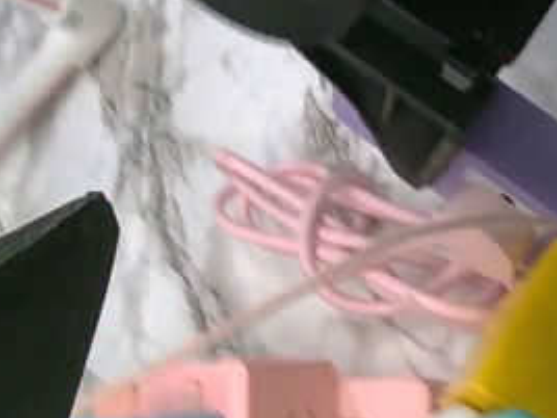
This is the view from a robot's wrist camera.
What is the depth value of the surface at 425,46?
Answer:
211 mm
The surface at 167,288 and the surface at 333,298: distance?
Answer:
130 mm
Which one is more distant from the lens: the surface at 333,298 or the surface at 96,109?
Answer:
the surface at 96,109
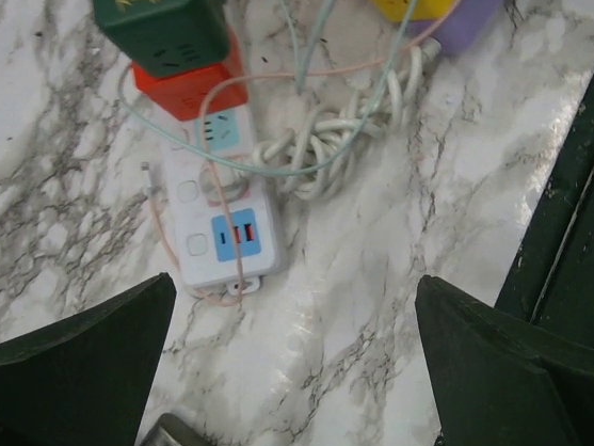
What is the depth value of the surface at 573,85?
Answer:
295 mm
The surface at 186,190 and the surface at 236,259: distance?
Answer:
67 mm
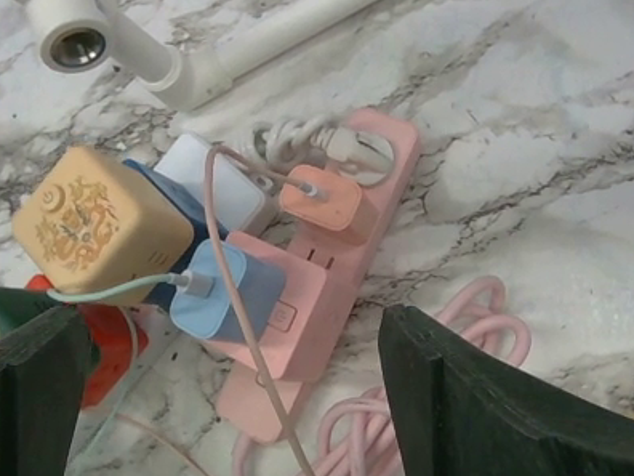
What is the depth value of the surface at 498,103?
Answer:
381 mm
The surface at 362,207 and the surface at 215,250: distance?
Answer:
95 mm
